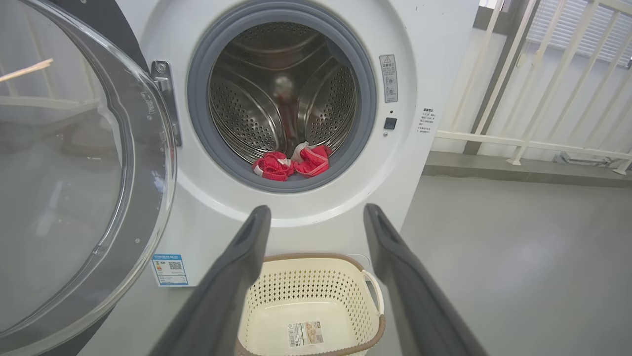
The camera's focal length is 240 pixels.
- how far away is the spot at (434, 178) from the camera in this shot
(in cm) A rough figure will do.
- 137 centimetres
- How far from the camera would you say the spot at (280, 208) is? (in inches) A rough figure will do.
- 21 inches
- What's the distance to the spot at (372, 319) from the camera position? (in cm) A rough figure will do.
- 47 centimetres
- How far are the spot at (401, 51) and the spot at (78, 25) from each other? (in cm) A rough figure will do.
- 41 centimetres
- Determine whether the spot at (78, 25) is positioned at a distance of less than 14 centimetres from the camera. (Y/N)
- N
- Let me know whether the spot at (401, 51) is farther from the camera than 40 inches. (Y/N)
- N
